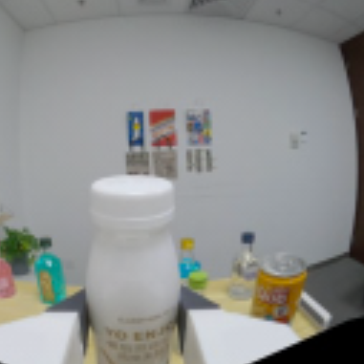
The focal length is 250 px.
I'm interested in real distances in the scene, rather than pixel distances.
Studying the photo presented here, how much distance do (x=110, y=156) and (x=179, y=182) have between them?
0.602 metres

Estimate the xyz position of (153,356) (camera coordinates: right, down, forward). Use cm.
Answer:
(-0.9, 8.7, 10.1)

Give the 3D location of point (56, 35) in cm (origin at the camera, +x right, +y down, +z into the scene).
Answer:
(-107.3, -133.3, 176.6)

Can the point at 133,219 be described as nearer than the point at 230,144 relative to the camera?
Yes

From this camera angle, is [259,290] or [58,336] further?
[259,290]

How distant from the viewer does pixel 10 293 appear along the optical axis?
0.285 meters

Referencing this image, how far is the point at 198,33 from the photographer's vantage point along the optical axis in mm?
1989

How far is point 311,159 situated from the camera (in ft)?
7.505

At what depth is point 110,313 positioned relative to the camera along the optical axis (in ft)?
0.299

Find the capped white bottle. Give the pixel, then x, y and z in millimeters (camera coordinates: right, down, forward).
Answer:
(133, 282), at (-17, 39, 90)

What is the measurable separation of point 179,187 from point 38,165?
3.957 ft

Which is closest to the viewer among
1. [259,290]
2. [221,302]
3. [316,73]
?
[259,290]

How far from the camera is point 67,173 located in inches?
75.08

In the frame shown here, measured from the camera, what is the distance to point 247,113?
212.4cm

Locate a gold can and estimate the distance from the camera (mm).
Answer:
(279, 288), 212 mm

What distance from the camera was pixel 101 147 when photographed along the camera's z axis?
193.8 cm

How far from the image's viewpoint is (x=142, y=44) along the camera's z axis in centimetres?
191.3

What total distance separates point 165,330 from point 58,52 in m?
2.318

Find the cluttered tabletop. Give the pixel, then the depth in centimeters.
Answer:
(225, 296), 34.0 centimeters

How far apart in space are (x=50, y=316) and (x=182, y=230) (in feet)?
6.787
